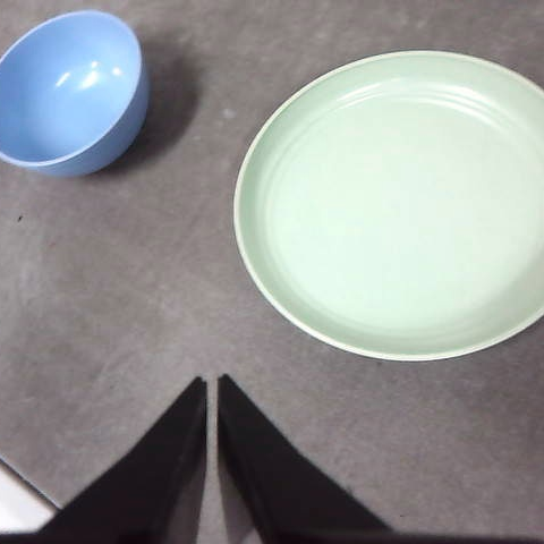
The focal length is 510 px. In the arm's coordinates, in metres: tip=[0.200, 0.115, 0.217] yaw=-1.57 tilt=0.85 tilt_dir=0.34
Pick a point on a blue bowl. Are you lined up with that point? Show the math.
Blue bowl: pixel (62, 107)
Going straight down, the gripper lands at: (327, 454)
Error right in the image ≈ -0.194 m
Error up in the image ≈ 0.278 m
Image right, in the arm's axes = (cos(yaw), sin(yaw)) = (cos(-1.57), sin(-1.57)) = (0.001, -1.000)
Image up, in the arm's axes = (-sin(yaw), cos(yaw)) = (1.000, 0.001)
Move = error right × image right + error up × image up = -0.194 × (0.001, -1.000) + 0.278 × (1.000, 0.001) = (0.278, 0.194) m
Target = tip + move = (0.200, 0.115) + (0.278, 0.194) = (0.478, 0.309) m
Distance to move = √(0.278² + 0.194²) = 0.339 m
Lined up (within 0.02 m)? 0.339 ≥ 0.02, so no
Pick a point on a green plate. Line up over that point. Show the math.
Green plate: pixel (398, 206)
Going straight down, the gripper lands at: (327, 454)
Error right in the image ≈ 0.057 m
Error up in the image ≈ 0.146 m
Image right, in the arm's axes = (cos(yaw), sin(yaw)) = (cos(-1.57), sin(-1.57)) = (0.001, -1.000)
Image up, in the arm's axes = (-sin(yaw), cos(yaw)) = (1.000, 0.001)
Move = error right × image right + error up × image up = 0.057 × (0.001, -1.000) + 0.146 × (1.000, 0.001) = (0.146, -0.057) m
Target = tip + move = (0.200, 0.115) + (0.146, -0.057) = (0.346, 0.058) m
Distance to move = √(0.146² + (-0.057)²) = 0.157 m
Lined up before moving (within 0.02 m)? 0.157 ≥ 0.02, so no
